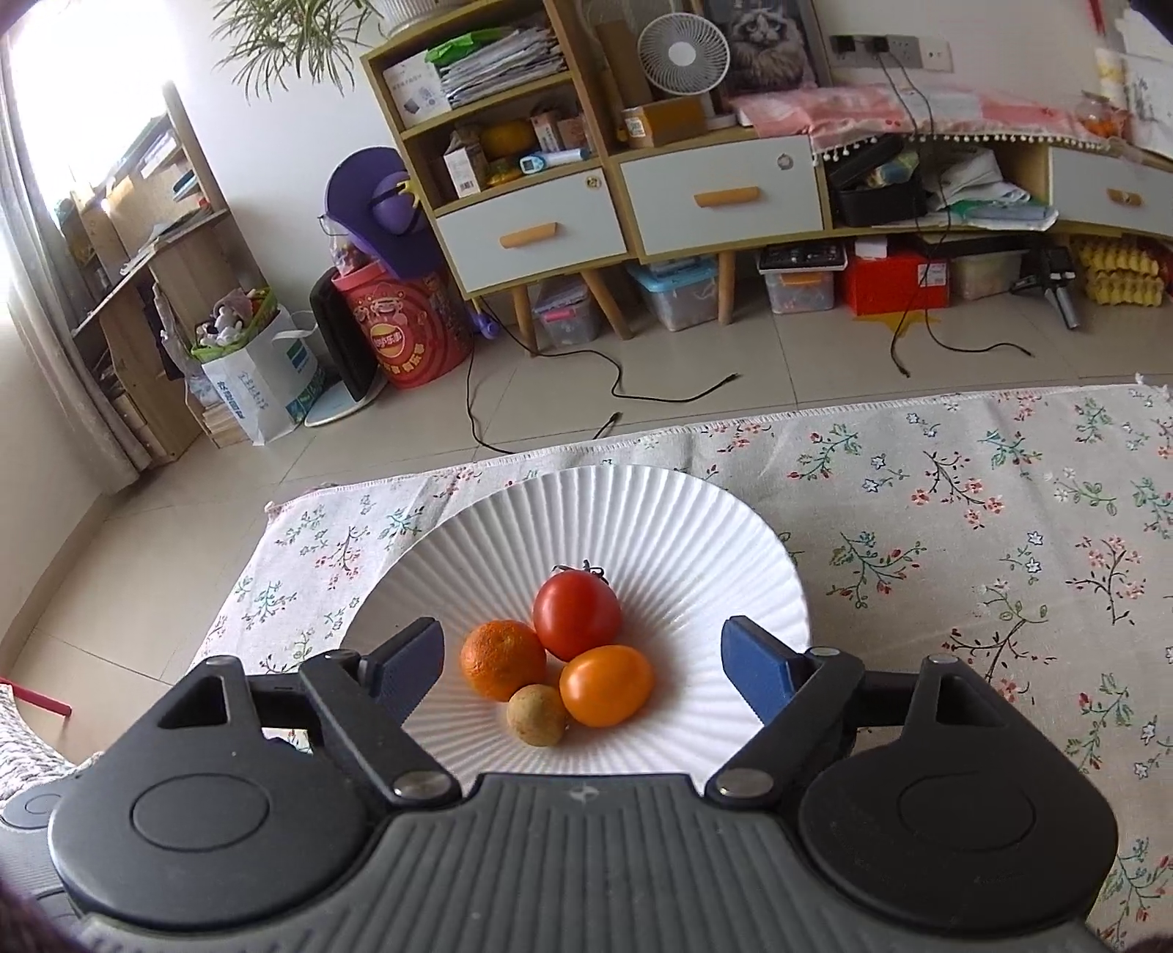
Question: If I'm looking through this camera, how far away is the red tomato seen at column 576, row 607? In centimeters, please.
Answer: 22 centimeters

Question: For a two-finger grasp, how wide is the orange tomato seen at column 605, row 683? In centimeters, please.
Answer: 4 centimeters

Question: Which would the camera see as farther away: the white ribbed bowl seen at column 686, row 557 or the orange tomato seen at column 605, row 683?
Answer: the white ribbed bowl

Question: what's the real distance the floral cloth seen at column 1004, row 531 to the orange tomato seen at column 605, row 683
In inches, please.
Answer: 8 inches

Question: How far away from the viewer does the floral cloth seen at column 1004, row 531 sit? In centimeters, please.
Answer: 22 centimeters

